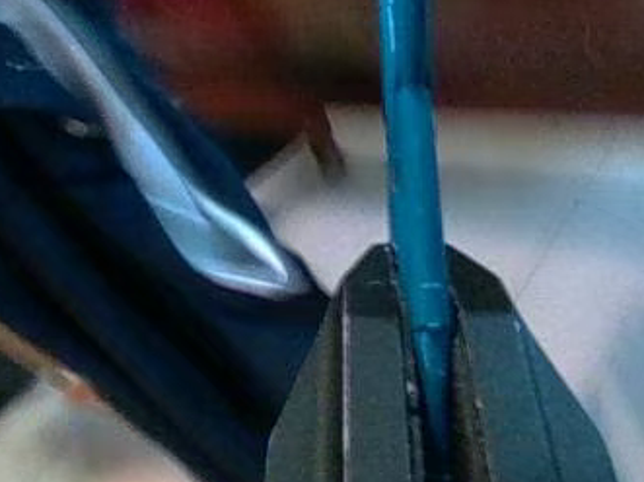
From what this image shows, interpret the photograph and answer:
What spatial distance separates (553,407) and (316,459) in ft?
0.076

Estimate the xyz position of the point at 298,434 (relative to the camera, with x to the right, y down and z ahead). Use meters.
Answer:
(-0.002, 0.018, 0.077)

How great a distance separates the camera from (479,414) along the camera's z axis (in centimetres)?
7.4

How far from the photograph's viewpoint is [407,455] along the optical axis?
71 mm

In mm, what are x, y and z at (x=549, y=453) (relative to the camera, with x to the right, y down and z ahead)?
(20, 19, 72)

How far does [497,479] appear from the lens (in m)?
0.069

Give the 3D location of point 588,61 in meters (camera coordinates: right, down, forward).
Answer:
(0.130, -0.088, 0.375)

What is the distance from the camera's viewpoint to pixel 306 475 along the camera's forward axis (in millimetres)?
72

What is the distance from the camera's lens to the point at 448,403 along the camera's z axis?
8.1 cm

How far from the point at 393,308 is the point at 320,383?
0.47 inches

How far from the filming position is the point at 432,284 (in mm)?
85

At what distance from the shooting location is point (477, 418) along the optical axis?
0.243 feet

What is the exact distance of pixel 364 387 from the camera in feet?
0.252

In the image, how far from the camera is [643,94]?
1.207ft
